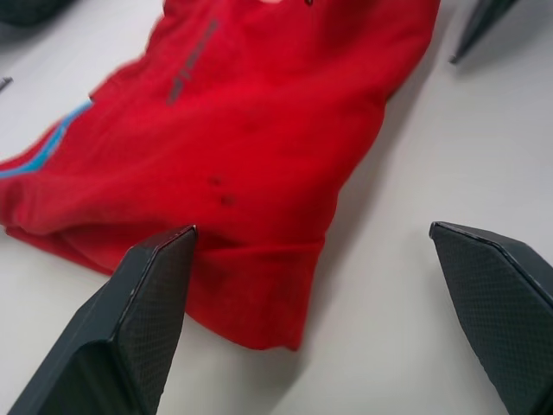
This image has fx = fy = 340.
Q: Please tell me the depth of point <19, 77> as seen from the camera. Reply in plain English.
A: The camera sees point <19, 77> at a depth of 38.1 cm.
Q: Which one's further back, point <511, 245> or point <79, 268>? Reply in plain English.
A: From the camera's viewpoint, the farther of point <511, 245> and point <79, 268> is point <79, 268>.
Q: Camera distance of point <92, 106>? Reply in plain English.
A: In this image, the depth of point <92, 106> is roughly 21.3 cm.
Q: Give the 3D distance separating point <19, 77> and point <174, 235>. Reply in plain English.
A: The 3D distance between point <19, 77> and point <174, 235> comes to 42.5 cm.
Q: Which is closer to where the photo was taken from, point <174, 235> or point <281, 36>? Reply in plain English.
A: In this photo, of point <174, 235> and point <281, 36>, the one closer to the camera is point <174, 235>.
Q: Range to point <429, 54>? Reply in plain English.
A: From the lens, point <429, 54> is about 15.8 cm away.
